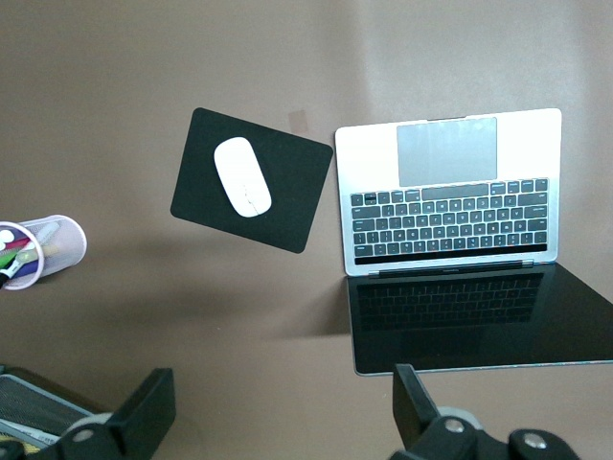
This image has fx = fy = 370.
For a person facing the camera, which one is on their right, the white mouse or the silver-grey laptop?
The white mouse
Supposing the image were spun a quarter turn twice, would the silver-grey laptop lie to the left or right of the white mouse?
Left
